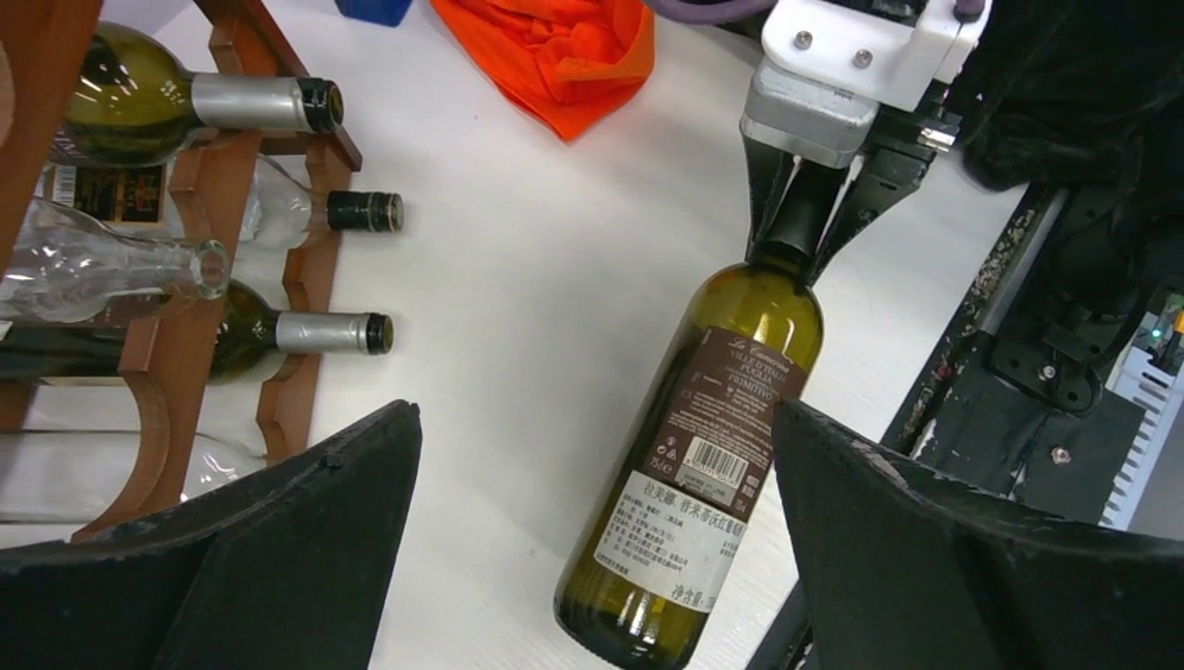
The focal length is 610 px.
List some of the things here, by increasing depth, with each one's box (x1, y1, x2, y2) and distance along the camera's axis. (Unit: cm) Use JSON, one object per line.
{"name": "clear glass bottle", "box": [0, 198, 230, 322], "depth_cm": 27.5}
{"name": "wooden wine rack", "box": [0, 0, 362, 542], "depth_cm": 28.3}
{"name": "clear glass bottle", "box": [0, 431, 265, 523], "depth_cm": 39.9}
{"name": "clear glass bottle", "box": [36, 155, 404, 254], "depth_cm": 40.9}
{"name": "orange cloth", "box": [431, 0, 655, 141], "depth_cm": 43.4}

